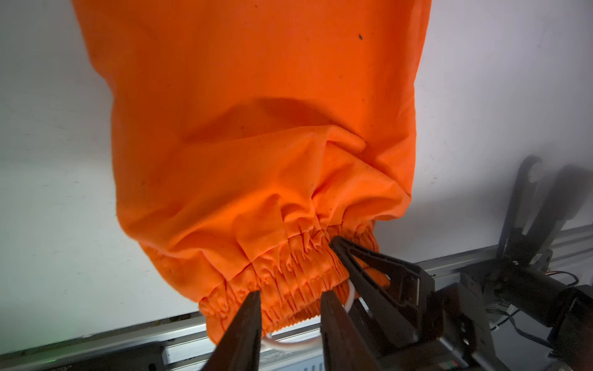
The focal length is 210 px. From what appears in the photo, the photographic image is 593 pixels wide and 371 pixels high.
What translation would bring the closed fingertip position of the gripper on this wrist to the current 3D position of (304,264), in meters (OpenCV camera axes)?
(0.009, 0.012, 0.077)

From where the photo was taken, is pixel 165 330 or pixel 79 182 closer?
pixel 79 182

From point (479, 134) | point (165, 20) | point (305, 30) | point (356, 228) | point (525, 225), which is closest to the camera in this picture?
point (165, 20)

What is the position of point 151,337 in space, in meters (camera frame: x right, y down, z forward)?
(-0.144, 0.147, 0.210)

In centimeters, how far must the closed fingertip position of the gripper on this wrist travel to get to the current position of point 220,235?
8.9

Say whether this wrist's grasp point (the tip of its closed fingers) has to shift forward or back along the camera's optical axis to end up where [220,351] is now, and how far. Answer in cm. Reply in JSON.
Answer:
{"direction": "back", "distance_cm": 3.4}

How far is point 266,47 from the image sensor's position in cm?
16.7

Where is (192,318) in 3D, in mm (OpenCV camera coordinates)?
(-108, 135, 220)

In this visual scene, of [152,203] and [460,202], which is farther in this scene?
[460,202]

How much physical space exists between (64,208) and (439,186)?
0.385 m

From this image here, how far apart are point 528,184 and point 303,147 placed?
0.364 m

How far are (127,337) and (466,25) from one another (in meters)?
0.461

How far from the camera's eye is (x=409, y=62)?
0.190m

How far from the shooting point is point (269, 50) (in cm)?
16.8

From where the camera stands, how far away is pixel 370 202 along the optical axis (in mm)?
201

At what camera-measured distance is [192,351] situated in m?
0.229

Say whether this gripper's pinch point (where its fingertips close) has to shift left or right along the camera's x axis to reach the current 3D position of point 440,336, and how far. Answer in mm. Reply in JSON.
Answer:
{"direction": "right", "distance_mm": 97}

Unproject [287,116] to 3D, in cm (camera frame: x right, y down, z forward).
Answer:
(-0.6, -5.5, 18.4)

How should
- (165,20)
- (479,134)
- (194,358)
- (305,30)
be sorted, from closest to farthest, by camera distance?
(165,20)
(305,30)
(194,358)
(479,134)

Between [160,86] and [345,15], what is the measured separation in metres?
0.160

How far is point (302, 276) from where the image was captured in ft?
0.552

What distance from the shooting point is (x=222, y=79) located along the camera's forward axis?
16.3 cm

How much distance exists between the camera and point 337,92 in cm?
19.2

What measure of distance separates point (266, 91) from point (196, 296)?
6.40 inches

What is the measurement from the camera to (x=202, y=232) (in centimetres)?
15.8

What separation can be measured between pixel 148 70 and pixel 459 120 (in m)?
0.323
